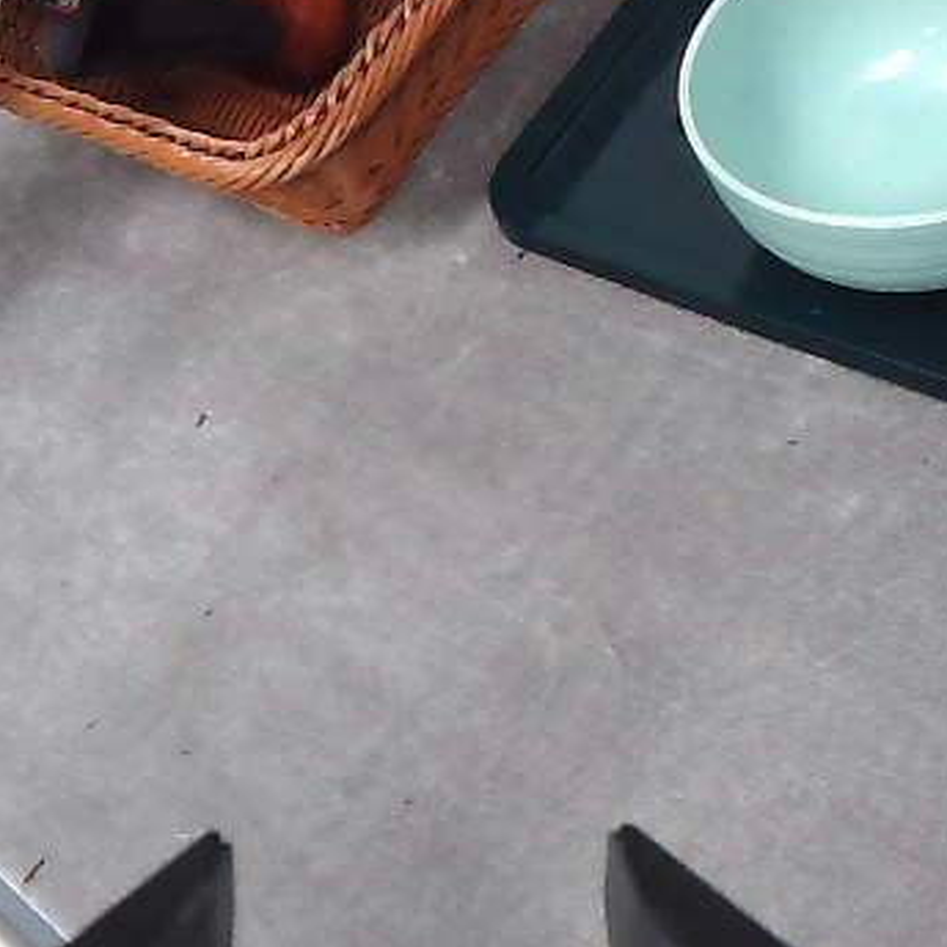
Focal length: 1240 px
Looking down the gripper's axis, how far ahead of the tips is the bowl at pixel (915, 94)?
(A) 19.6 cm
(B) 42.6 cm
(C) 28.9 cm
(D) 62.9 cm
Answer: C
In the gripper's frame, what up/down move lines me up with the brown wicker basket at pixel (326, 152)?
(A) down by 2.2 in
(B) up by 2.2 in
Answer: B
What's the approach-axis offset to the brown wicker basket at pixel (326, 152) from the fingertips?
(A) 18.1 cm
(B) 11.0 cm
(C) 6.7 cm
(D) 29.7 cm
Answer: D
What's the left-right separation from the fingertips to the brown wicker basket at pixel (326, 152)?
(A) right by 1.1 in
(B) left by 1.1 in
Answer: B
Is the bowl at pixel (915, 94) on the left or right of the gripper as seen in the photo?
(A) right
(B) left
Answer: A
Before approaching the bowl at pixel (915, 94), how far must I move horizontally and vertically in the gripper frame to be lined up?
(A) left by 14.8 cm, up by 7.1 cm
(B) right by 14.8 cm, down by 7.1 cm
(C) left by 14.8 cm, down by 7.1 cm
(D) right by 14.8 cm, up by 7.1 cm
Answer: D
